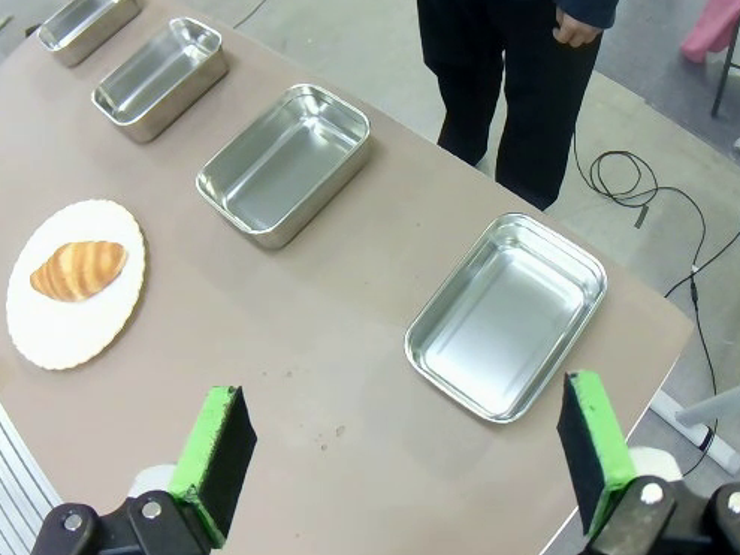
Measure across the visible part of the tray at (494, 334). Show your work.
Actual size: about 13.7 cm
Edges: (451, 275), (563, 357)
Size in the image = sqrt((563 - 451)^2 + (357 - 275)^2) = 139 px
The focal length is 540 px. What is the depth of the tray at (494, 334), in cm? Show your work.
Depth = focal length * actual size / size in the image = 540 * 13.7 / 139 = 53.2 cm
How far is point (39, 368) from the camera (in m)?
0.557
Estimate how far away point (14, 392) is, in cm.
54.9
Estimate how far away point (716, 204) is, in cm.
153.4
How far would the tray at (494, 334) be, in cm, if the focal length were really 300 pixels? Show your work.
Depth = focal length * actual size / size in the image = 300 * 13.7 / 139 = 29.6 cm
